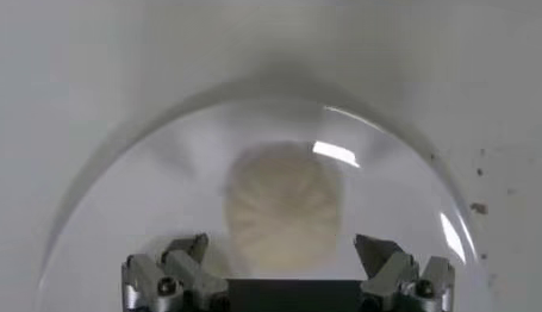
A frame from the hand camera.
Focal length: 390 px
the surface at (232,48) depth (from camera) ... 28 cm
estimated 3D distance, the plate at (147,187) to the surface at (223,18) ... 13 cm
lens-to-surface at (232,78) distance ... 28 cm
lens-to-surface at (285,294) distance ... 15 cm
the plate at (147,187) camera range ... 26 cm
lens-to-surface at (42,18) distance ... 26 cm
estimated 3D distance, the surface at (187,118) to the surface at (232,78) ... 5 cm
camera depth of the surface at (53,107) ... 26 cm
